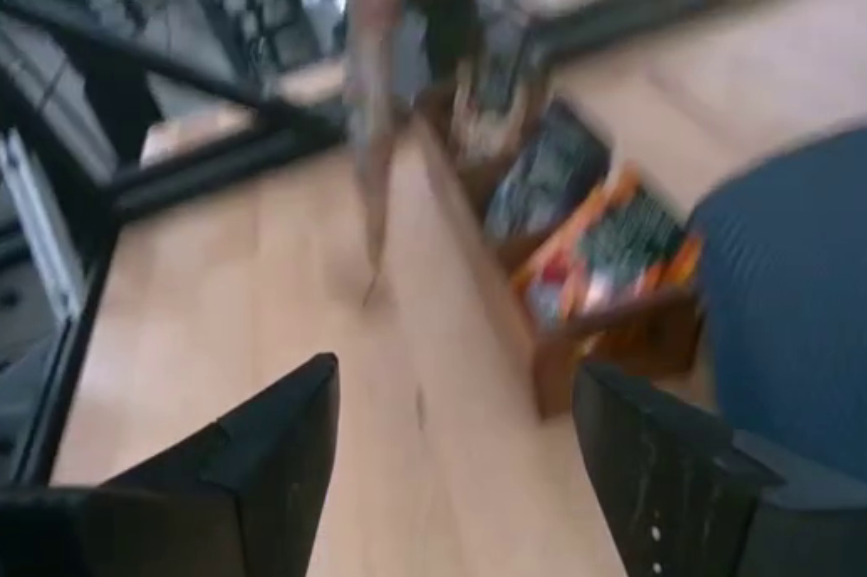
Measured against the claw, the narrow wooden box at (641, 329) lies right.
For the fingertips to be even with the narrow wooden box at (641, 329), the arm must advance 11.9cm.
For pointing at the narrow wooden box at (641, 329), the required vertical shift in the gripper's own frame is down.
